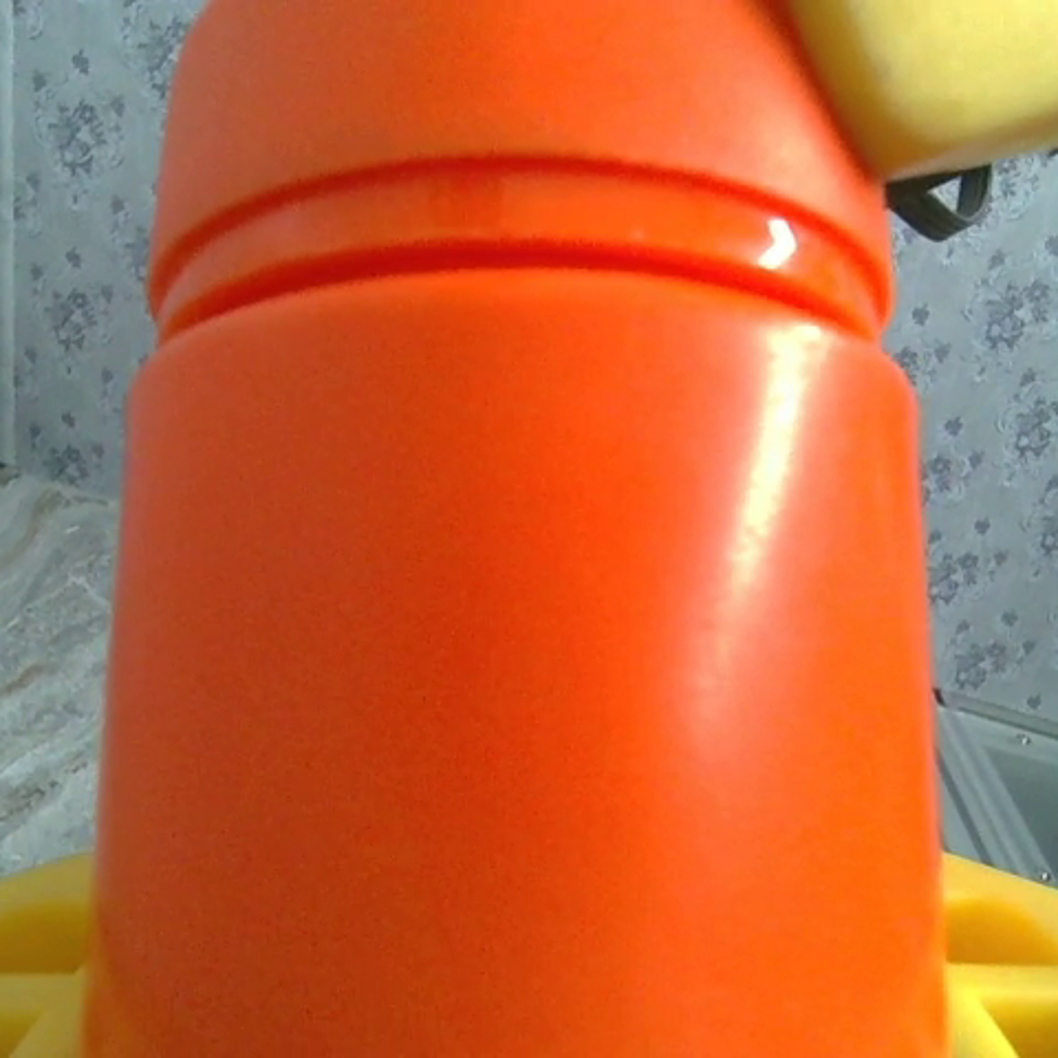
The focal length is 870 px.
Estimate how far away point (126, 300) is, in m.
0.633
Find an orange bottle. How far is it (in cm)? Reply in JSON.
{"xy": [521, 717], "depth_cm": 4.6}
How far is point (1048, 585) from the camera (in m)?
0.652
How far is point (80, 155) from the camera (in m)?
0.589
